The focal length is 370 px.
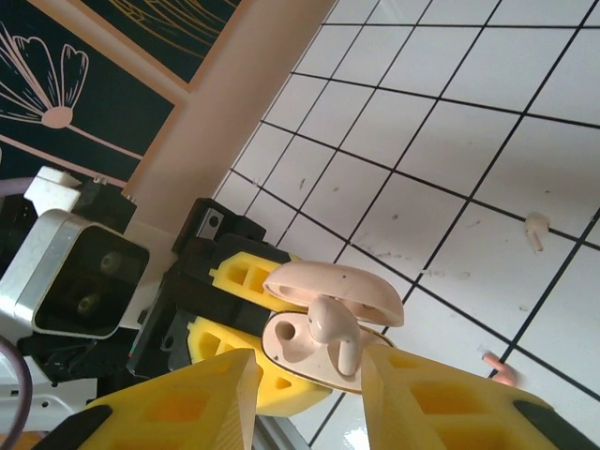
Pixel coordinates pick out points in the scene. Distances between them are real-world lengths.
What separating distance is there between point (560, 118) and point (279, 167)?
35.9 cm

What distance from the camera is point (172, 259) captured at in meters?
0.197

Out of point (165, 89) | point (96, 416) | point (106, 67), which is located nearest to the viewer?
point (96, 416)

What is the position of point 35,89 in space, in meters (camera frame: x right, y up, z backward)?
(-0.372, 0.196, -0.516)

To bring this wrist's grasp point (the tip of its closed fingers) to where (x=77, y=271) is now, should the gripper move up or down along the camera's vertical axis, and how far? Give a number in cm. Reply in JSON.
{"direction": "up", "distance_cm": 1.9}

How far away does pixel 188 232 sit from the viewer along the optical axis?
19.8 cm

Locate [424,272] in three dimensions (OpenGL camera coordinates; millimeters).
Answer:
(124, -43, -369)

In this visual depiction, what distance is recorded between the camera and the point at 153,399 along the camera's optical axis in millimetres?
68

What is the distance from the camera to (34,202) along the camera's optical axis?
157 mm

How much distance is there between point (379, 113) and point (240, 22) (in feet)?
1.098

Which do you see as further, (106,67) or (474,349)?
(106,67)

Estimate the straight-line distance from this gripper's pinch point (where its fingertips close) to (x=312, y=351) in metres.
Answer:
0.045

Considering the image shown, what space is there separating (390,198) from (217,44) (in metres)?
0.429

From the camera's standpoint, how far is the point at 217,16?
2.030 feet

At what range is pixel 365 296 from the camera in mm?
121

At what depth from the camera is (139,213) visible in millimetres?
670

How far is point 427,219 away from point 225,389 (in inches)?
13.96

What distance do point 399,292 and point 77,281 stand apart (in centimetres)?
30.8

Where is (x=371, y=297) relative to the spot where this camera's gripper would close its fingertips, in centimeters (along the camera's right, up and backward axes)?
(2.1, 1.2, -2.8)

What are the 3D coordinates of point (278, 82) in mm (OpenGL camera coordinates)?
(-38, 265, -666)

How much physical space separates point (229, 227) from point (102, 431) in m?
0.157

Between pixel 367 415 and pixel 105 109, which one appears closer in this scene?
pixel 367 415

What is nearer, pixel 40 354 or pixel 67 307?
pixel 67 307

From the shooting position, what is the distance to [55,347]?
0.816 feet

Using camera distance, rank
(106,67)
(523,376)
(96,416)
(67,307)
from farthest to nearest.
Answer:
(106,67) > (523,376) > (67,307) > (96,416)

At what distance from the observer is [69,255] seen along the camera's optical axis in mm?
130

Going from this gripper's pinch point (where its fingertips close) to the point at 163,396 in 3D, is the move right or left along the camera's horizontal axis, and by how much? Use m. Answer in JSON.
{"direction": "left", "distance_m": 0.028}
